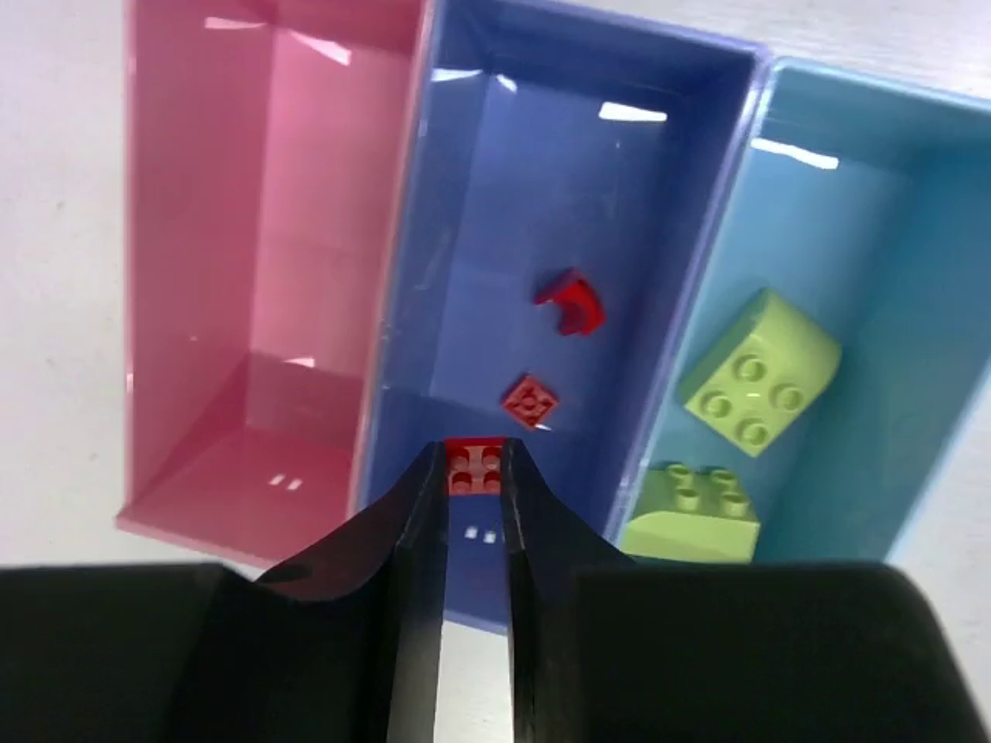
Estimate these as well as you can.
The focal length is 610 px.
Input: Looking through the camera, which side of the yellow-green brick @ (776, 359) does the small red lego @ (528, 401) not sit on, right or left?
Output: Right.
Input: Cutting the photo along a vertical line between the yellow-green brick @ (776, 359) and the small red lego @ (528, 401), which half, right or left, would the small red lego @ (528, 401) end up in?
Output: Left.
